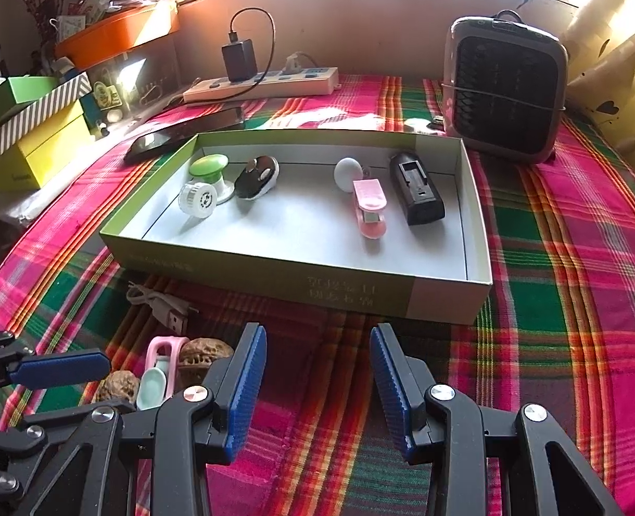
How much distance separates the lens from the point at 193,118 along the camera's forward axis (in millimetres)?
385

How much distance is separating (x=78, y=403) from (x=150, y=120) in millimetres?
481

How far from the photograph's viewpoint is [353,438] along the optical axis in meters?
0.125

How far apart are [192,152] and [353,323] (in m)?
0.218

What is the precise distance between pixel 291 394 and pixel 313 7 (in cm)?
59.7

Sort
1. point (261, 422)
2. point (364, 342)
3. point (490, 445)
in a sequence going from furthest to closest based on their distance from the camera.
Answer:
point (364, 342)
point (261, 422)
point (490, 445)

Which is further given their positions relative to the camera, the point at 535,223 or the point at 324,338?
the point at 535,223

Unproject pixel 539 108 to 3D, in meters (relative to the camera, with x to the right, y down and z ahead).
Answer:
(0.191, -0.127, 0.204)

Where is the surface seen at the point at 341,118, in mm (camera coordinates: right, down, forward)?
(28, -159, 342)

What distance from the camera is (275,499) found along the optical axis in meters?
0.107

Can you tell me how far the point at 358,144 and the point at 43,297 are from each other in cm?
30.2

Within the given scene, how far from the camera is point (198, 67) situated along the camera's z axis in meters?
0.584

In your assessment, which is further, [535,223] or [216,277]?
[535,223]

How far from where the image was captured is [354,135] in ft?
0.798

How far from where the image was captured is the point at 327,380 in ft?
0.477

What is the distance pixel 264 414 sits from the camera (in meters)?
0.136

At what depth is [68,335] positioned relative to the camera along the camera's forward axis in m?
0.173

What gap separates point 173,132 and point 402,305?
0.357 metres

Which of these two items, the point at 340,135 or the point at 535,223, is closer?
the point at 535,223

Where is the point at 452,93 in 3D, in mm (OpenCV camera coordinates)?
(123, -149, 245)

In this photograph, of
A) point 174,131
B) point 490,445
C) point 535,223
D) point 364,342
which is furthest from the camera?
point 174,131

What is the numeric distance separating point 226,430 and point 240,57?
502 mm

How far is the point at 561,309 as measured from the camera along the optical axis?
15.0 centimetres
